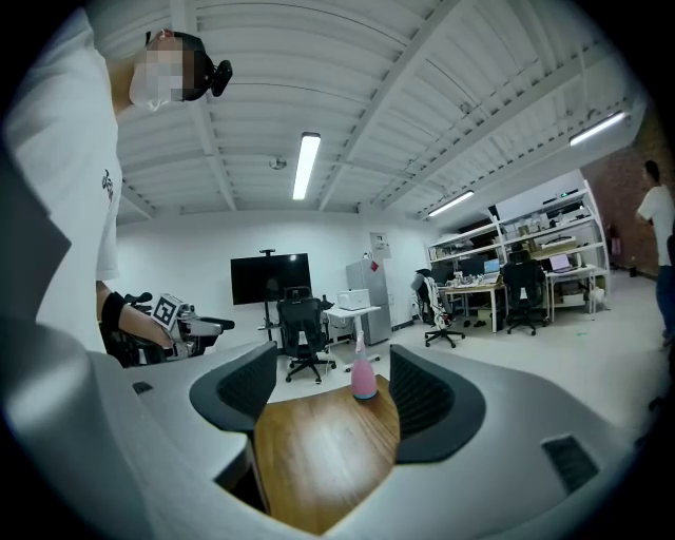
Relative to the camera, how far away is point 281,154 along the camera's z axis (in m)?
1.784

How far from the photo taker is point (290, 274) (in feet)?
7.803

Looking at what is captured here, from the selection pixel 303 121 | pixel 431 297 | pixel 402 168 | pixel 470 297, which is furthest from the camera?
pixel 470 297

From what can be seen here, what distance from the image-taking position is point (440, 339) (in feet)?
7.043

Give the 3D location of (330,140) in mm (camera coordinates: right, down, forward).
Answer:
(-44, -1600, 1689)

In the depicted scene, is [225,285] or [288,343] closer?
[288,343]

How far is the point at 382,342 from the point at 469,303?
2.360 m

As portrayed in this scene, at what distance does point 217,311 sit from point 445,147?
4.397 meters

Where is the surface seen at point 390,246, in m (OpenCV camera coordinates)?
(1.266, -0.486, 3.431)

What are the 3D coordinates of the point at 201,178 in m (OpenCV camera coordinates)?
(-1.974, -1.334, 1.783)

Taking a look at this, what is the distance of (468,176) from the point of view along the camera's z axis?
237.5 centimetres

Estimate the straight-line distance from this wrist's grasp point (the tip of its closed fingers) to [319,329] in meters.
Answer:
1.787

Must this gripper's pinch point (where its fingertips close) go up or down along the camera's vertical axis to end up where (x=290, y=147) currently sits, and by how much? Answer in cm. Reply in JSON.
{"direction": "up", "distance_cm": 158.5}

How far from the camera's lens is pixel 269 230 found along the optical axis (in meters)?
2.755

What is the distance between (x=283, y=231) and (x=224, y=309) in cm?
170.7

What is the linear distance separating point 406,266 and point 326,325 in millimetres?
2393

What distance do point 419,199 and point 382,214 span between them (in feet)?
3.303

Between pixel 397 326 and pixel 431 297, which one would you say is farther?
pixel 397 326

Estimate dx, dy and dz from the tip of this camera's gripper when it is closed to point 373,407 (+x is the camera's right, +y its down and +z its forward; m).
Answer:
(0.121, 0.347, 0.256)

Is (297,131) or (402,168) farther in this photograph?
(402,168)

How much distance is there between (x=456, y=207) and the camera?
11.377ft

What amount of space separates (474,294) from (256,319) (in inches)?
180.78

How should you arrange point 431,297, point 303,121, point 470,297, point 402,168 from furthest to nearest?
point 470,297, point 402,168, point 431,297, point 303,121

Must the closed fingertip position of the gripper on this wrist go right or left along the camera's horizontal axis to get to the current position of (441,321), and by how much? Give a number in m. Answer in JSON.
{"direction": "right", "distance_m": 1.443}

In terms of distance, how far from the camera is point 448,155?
1795mm

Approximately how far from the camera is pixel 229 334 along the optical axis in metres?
2.226

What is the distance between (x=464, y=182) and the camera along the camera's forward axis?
260.4 centimetres
